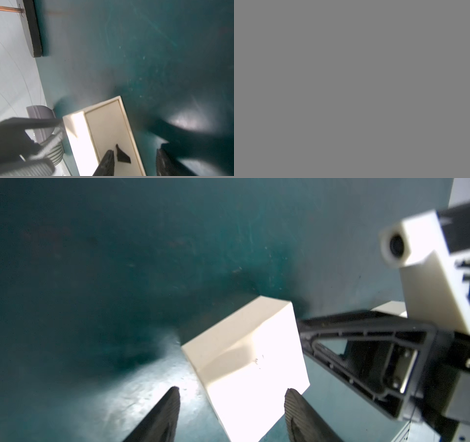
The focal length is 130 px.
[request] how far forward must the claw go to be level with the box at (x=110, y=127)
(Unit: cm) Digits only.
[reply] 1.7
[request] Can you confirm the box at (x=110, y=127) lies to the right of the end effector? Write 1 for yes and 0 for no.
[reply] 0
